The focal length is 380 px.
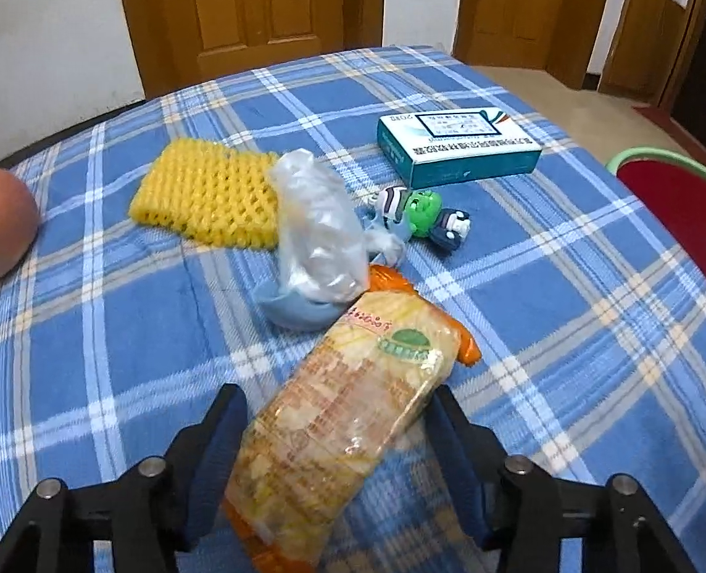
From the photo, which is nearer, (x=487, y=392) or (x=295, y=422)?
(x=295, y=422)

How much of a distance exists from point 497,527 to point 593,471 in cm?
8.2

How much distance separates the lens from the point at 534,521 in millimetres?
57

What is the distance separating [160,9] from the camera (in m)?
1.073

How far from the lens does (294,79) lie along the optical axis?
280 millimetres

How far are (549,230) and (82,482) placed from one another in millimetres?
244

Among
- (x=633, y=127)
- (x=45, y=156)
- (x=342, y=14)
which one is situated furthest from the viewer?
(x=633, y=127)

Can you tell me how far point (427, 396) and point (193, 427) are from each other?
0.067 metres

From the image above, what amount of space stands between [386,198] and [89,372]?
0.499ft

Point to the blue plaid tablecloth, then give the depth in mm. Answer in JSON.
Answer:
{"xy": [86, 356], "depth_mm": 132}

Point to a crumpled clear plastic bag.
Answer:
(320, 239)

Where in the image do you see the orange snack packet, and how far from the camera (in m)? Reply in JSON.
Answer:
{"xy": [345, 430], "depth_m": 0.100}

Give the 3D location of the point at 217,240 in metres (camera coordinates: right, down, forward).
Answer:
(-0.061, -0.021, 0.164)

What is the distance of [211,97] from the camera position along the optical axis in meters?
0.266

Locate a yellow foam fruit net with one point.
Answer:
[206, 192]

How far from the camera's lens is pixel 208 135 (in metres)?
0.229

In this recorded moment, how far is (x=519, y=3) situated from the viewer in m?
1.474

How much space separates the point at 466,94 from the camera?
10.70 inches

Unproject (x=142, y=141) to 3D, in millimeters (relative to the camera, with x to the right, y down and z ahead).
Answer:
(-151, -106, 229)

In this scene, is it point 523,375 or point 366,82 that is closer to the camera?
point 523,375

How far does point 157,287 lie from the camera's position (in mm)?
154
